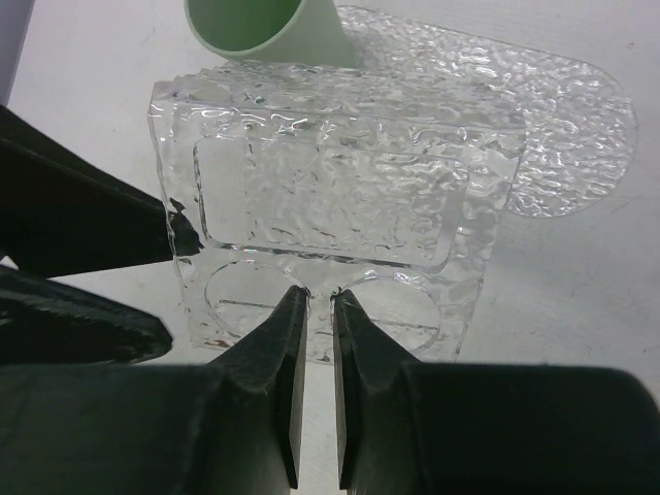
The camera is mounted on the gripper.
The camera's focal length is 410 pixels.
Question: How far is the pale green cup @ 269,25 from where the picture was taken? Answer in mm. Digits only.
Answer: 320

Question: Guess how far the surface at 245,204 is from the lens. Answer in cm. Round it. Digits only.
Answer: 12

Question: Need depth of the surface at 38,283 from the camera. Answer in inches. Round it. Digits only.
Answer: 4

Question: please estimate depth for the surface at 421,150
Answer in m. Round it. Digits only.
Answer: 0.10

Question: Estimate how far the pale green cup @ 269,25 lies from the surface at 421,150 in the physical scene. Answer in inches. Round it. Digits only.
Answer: 11

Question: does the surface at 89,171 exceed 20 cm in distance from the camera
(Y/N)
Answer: N

